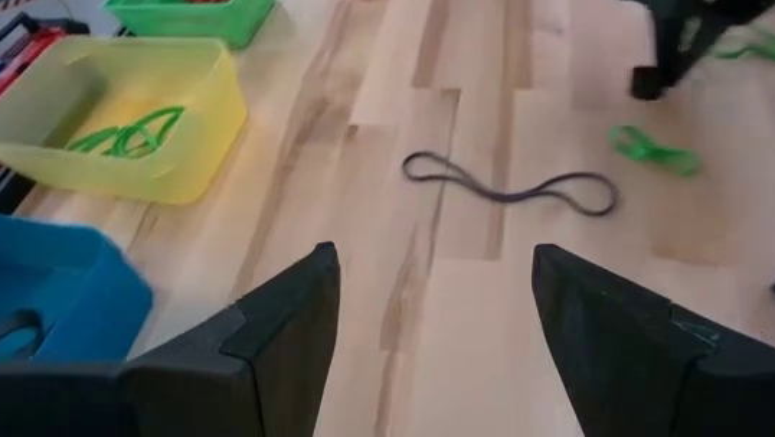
What's the range from the camera to the blue bin at pixel <12, 264>?
Options: 654 millimeters | 353 millimeters | 1213 millimeters | 2248 millimeters
-> 353 millimeters
For the fingers to point straight at the blue bin at pixel <12, 264>, how much horizontal and vertical travel is needed?
Options: right: 304 millimeters and up: 125 millimeters | left: 304 millimeters and down: 125 millimeters | right: 304 millimeters and down: 125 millimeters | left: 304 millimeters and up: 125 millimeters
-> left: 304 millimeters and down: 125 millimeters
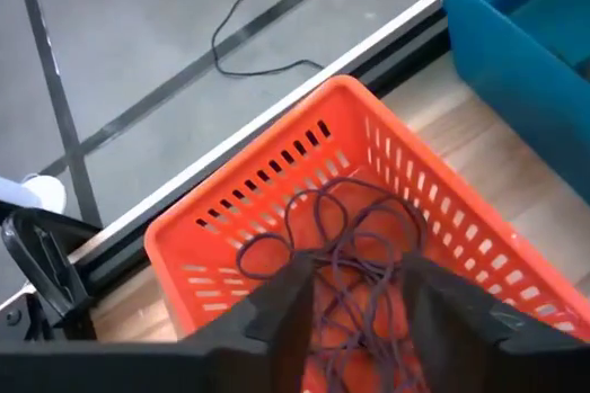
What's the range from the camera to the orange basket at pixel <340, 136>?
Options: 86 millimeters | 348 millimeters | 173 millimeters | 700 millimeters
-> 173 millimeters
For the fingers to point straight at the blue bin at pixel <513, 34>, how much horizontal and vertical travel is needed?
Options: left: 59 millimeters and up: 68 millimeters | left: 59 millimeters and down: 68 millimeters | right: 59 millimeters and down: 68 millimeters | right: 59 millimeters and up: 68 millimeters
-> right: 59 millimeters and up: 68 millimeters
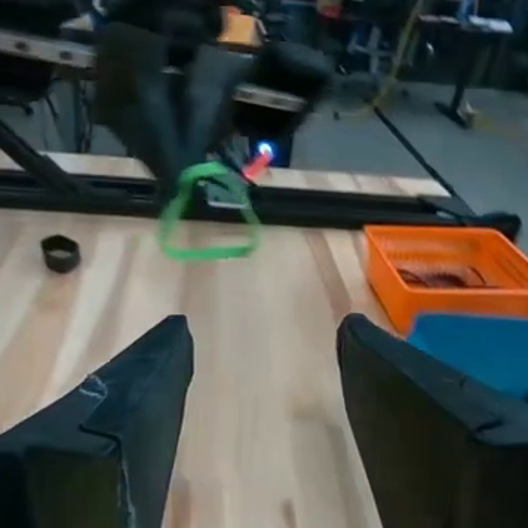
What's the range from the camera to the blue bin at pixel <519, 355>?
Options: 160 millimeters | 247 millimeters | 382 millimeters
-> 382 millimeters
For the fingers to point straight at the blue bin at pixel <519, 355>, how much horizontal and vertical travel is needed?
Options: left: 224 millimeters and down: 153 millimeters | right: 224 millimeters and up: 153 millimeters | left: 224 millimeters and up: 153 millimeters | right: 224 millimeters and down: 153 millimeters
-> right: 224 millimeters and down: 153 millimeters
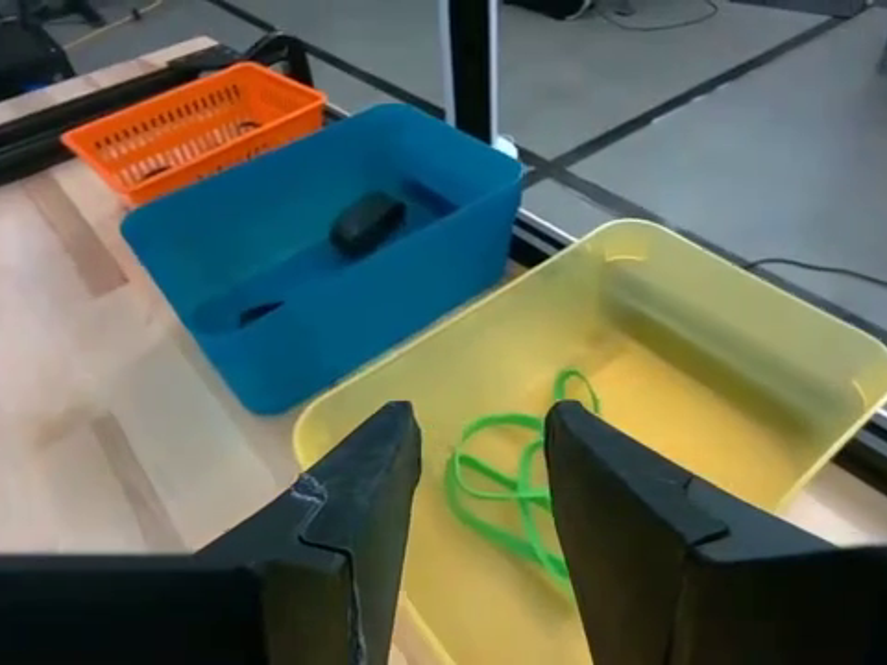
What's the range from the camera to the yellow basket at pixel <741, 381>?
Options: 181 millimeters | 264 millimeters
-> 264 millimeters
For the fingers to point straight at the orange basket at pixel <196, 130>, how much horizontal and vertical travel is needed?
Options: left: 194 millimeters and up: 35 millimeters | left: 194 millimeters and down: 35 millimeters | right: 194 millimeters and down: 35 millimeters | right: 194 millimeters and up: 35 millimeters
-> left: 194 millimeters and up: 35 millimeters
